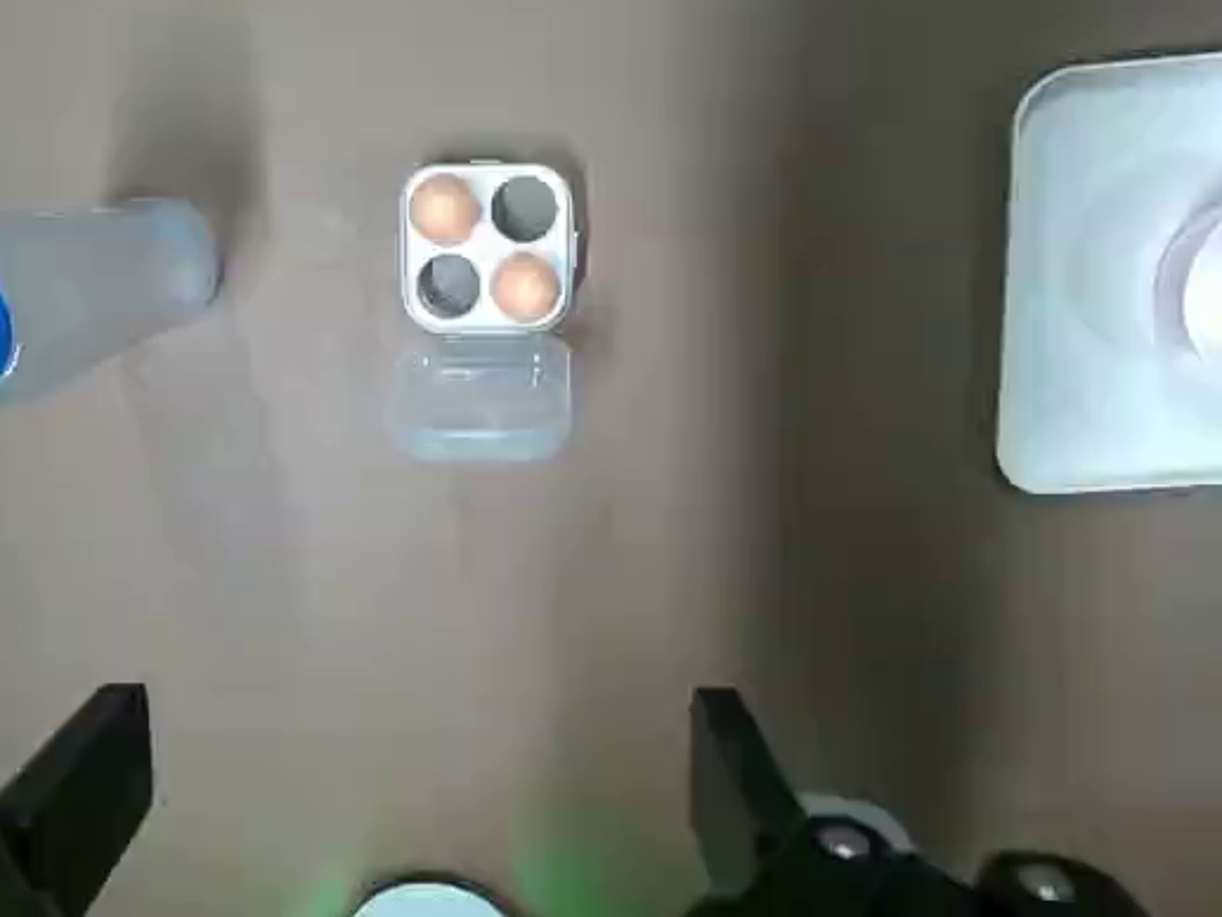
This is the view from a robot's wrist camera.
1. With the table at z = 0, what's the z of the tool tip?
about 45.9 cm
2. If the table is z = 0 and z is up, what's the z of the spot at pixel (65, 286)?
about 18.9 cm
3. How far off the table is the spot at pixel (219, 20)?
about 0.0 cm
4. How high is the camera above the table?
about 59.6 cm
